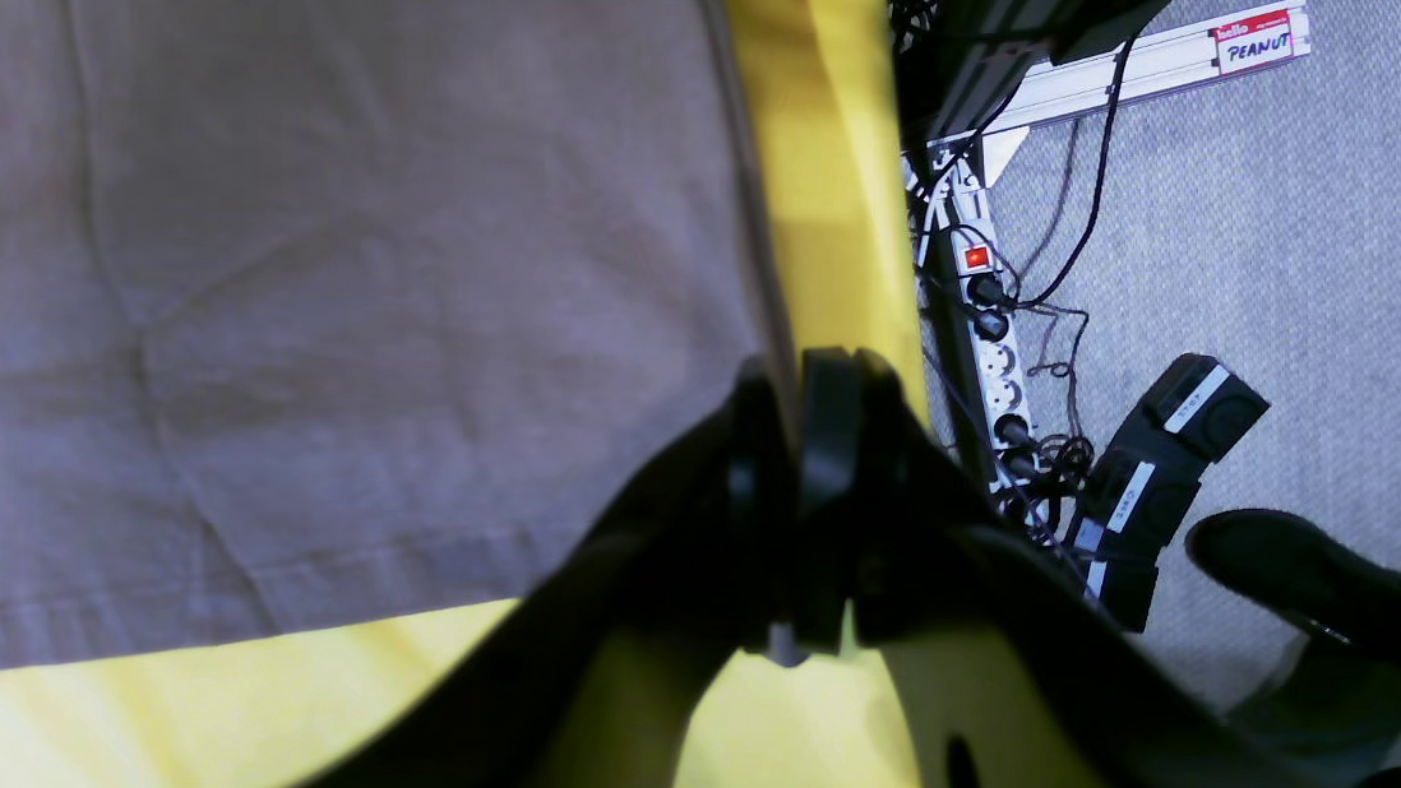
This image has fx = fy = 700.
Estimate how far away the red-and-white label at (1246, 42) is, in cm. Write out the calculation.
True size ~ 8.3 cm
Edges: (1217, 50), (1291, 31)
Apparent size = sqrt((1291 - 1217)**2 + (50 - 31)**2) = 76 px
Distance from the camera = focal length * true size / apparent size = 700 * 8.3 / 76 = 76.4 cm
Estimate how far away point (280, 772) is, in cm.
19.9
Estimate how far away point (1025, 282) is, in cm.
88.4
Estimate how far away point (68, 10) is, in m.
0.16
